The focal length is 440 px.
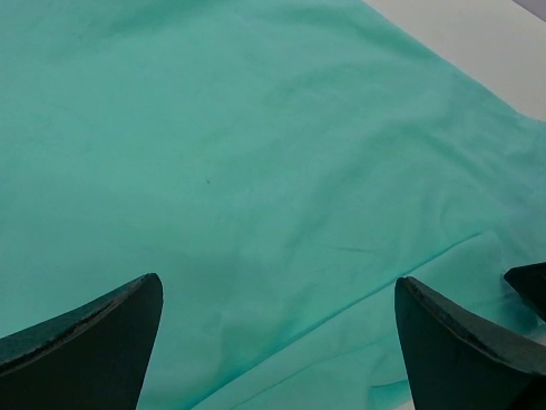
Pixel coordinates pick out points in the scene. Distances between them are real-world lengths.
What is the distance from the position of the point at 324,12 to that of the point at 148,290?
0.357 meters

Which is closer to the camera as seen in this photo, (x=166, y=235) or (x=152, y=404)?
(x=152, y=404)

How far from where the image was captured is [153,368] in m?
0.241

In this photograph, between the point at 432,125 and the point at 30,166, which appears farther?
the point at 432,125

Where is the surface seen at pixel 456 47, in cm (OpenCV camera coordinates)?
(21.3, -18.3, 50.8)

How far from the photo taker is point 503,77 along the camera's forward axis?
1.747 ft

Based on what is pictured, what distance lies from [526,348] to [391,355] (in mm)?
247

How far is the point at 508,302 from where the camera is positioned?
15.23 inches

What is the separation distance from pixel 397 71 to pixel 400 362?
0.277m

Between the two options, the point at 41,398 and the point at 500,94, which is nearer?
the point at 41,398

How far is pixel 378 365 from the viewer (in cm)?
30.3

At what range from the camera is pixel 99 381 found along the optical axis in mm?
102

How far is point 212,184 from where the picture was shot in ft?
0.986

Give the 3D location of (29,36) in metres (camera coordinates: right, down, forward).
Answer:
(-0.151, -0.105, 0.285)

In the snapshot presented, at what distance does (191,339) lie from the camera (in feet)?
0.841

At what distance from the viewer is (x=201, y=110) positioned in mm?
319

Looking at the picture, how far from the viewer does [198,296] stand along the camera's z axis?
268 millimetres

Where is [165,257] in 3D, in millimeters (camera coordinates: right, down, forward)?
(-65, 32, 268)

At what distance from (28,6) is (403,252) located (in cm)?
31.5

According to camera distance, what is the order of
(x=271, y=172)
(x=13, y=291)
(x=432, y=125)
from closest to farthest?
1. (x=13, y=291)
2. (x=271, y=172)
3. (x=432, y=125)

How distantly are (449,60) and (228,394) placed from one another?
42.6 cm

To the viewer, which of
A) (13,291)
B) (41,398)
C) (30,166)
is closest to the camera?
(41,398)

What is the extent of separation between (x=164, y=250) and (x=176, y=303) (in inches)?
1.32
